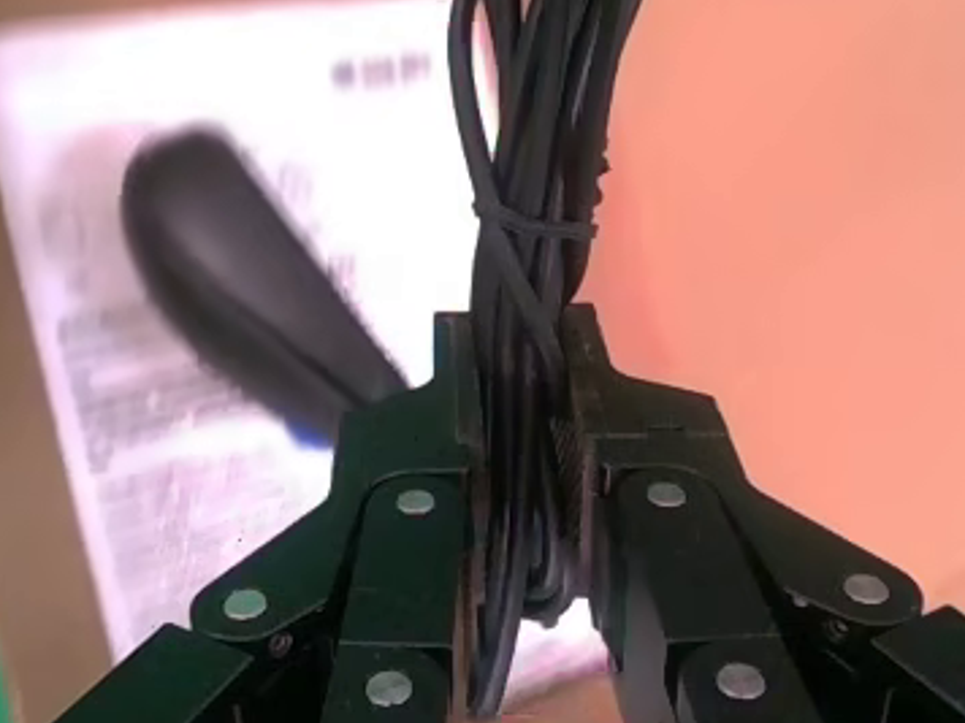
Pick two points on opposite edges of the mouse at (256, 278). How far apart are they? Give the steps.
Actual span ≈ 4.2 cm
Edges: (179, 336), (308, 241)
Span in the image = √((308 - 179)² + (336 - 241)²) = 160 px
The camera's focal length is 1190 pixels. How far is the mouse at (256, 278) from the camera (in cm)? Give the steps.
Distance from the camera = focal length × actual span / span in the image = 1190 × 4.2 / 160 = 31.2 cm
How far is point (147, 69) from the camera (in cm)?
31.2
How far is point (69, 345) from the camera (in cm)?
29.7
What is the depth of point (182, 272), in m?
0.302
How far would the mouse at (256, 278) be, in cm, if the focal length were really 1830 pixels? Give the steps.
Distance from the camera = focal length × actual span / span in the image = 1830 × 4.2 / 160 = 48.0 cm
